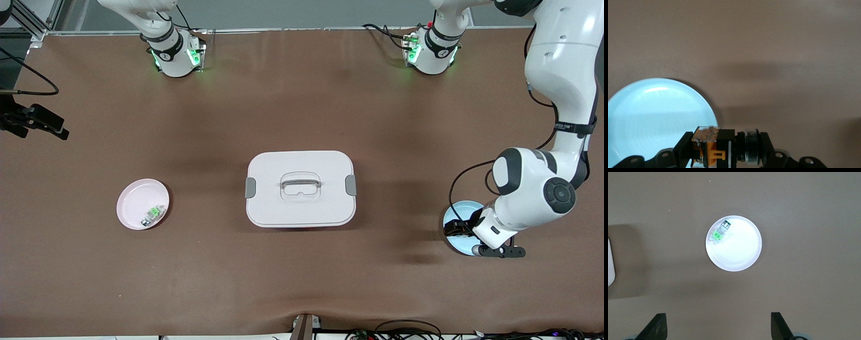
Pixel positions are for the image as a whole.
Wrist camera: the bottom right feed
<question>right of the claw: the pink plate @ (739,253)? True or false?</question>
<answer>True</answer>
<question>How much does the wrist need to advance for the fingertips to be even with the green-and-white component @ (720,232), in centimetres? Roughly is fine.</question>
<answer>Approx. 42 centimetres</answer>
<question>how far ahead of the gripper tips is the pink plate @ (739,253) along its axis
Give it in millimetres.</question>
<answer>Approx. 438 millimetres</answer>
